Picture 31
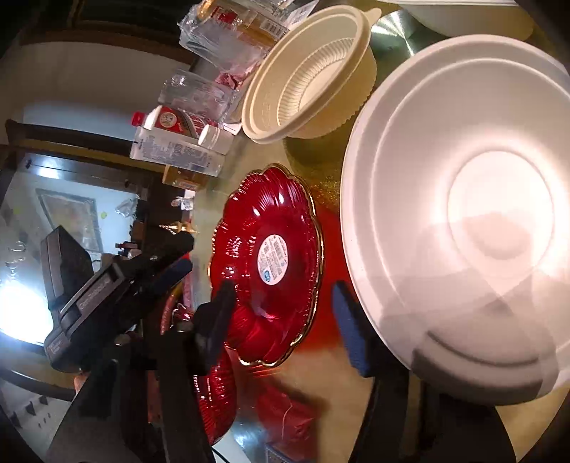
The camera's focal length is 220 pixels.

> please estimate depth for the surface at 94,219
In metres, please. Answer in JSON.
{"estimate_m": 1.021}
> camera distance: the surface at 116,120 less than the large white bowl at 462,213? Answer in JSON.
{"estimate": false}
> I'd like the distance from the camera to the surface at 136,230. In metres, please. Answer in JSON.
{"estimate_m": 1.103}
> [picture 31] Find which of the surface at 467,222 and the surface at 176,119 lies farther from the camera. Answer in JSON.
{"estimate": "surface at 176,119"}
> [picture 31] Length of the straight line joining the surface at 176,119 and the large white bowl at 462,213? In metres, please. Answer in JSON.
{"estimate_m": 0.410}
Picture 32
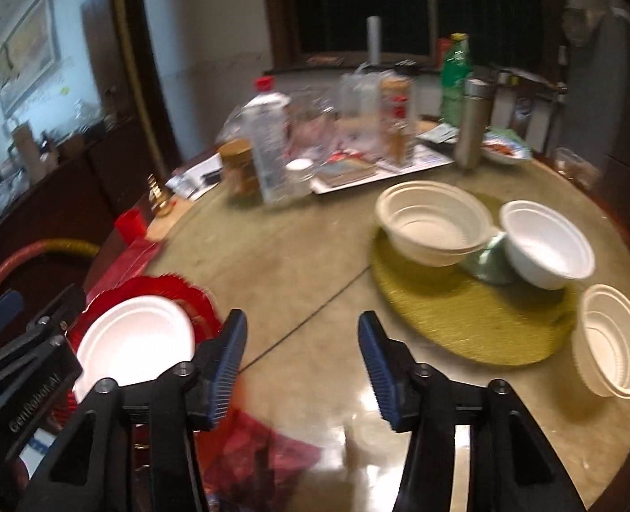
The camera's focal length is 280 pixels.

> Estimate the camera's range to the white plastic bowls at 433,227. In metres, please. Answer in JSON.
{"estimate_m": 0.349}
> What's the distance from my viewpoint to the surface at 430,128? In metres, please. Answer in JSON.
{"estimate_m": 0.661}
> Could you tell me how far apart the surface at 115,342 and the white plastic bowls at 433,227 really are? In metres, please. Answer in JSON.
{"estimate_m": 0.396}
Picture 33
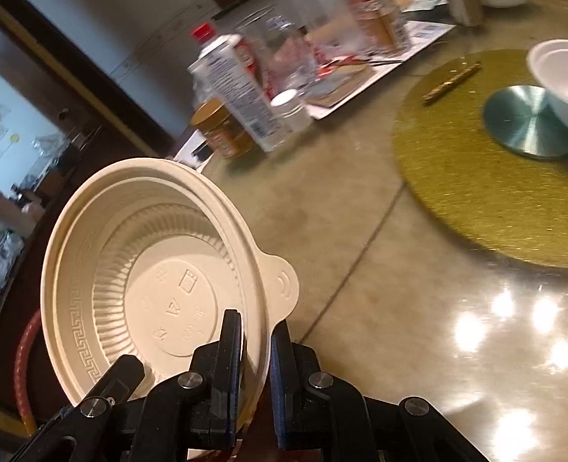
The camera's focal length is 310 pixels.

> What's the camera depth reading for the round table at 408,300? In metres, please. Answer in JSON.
{"estimate_m": 0.233}
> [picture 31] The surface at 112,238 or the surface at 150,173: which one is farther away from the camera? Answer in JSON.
{"estimate": "surface at 150,173"}
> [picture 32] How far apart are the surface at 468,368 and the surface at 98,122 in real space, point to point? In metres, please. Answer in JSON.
{"estimate_m": 1.476}
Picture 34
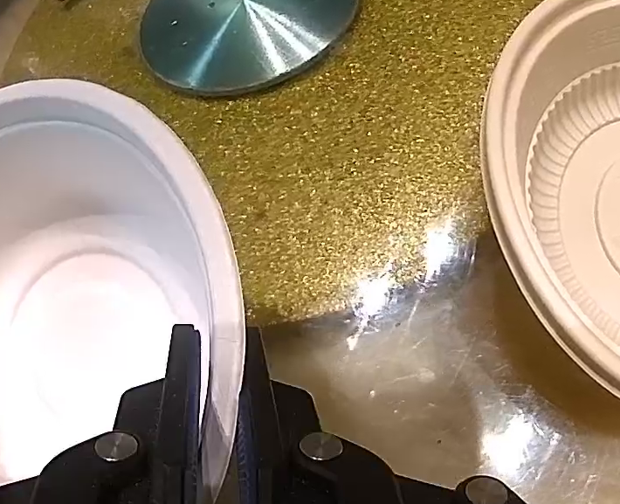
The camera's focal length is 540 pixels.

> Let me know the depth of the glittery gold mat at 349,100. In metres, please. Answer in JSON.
{"estimate_m": 0.220}
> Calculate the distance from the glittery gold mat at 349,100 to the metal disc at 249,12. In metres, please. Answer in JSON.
{"estimate_m": 0.073}
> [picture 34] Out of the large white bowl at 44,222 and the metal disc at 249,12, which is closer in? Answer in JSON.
{"estimate": "large white bowl"}
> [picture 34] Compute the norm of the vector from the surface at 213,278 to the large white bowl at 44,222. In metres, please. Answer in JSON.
{"estimate_m": 0.094}
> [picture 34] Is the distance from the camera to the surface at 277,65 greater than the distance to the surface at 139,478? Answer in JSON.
{"estimate": true}
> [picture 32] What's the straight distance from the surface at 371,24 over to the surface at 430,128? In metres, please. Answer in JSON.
{"estimate_m": 0.931}
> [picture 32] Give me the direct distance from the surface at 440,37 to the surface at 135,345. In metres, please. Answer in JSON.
{"estimate_m": 1.775}
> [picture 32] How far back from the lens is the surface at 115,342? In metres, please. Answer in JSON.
{"estimate_m": 0.203}
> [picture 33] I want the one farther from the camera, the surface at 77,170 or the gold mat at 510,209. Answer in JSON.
{"estimate": "surface at 77,170"}
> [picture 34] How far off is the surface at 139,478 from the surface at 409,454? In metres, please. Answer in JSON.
{"estimate_m": 0.134}
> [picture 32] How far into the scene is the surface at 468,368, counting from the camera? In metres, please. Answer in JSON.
{"estimate_m": 0.231}
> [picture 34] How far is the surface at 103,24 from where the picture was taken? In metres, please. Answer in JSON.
{"estimate_m": 0.274}
